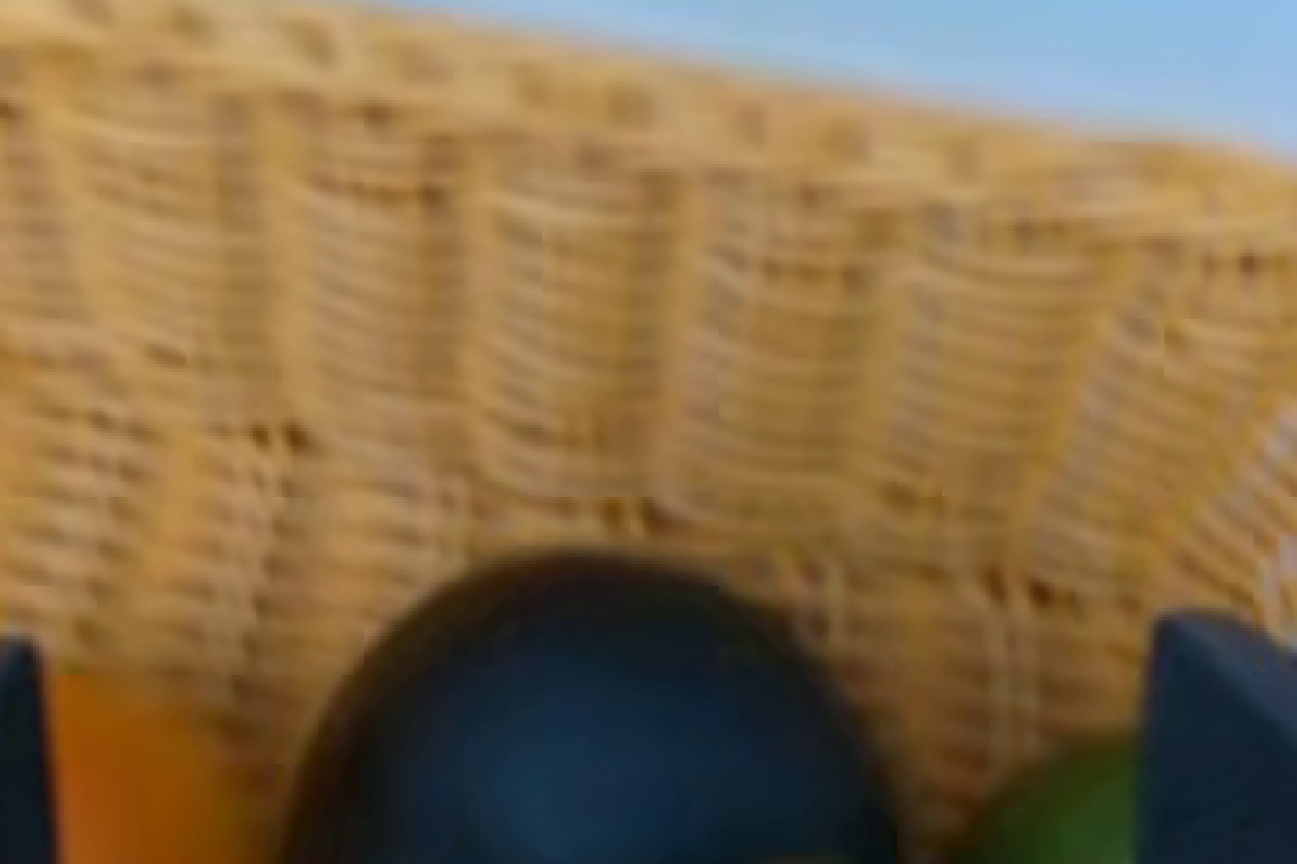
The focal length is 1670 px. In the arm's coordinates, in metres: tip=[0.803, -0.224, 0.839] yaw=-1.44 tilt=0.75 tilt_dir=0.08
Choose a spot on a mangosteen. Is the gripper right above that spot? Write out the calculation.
Mangosteen: pixel (581, 720)
Where the gripper would land: (565, 773)
Error right in the image ≈ 0.002 m
Error up in the image ≈ 0.006 m
Image right, in the arm's axes = (cos(yaw), sin(yaw)) = (cos(-1.44), sin(-1.44)) = (0.130, -0.991)
Image up, in the arm's axes = (-sin(yaw), cos(yaw)) = (0.991, 0.130)
Move = error right × image right + error up × image up = 0.002 × (0.130, -0.991) + 0.006 × (0.991, 0.130) = (0.006, -0.001) m
Target = tip + move = (0.803, -0.224) + (0.006, -0.001) = (0.809, -0.225) m
Distance to move = √(0.006² + (-0.001)²) = 0.006 m
Lined up (within 0.02 m)? 0.006 < 0.02, so yes
